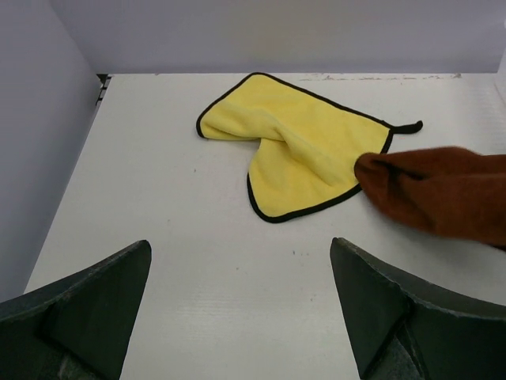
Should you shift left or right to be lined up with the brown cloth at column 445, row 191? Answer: right
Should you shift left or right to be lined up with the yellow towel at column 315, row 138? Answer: right
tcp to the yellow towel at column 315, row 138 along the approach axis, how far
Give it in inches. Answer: 12.4 in
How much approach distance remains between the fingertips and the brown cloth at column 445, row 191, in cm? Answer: 15.4 cm
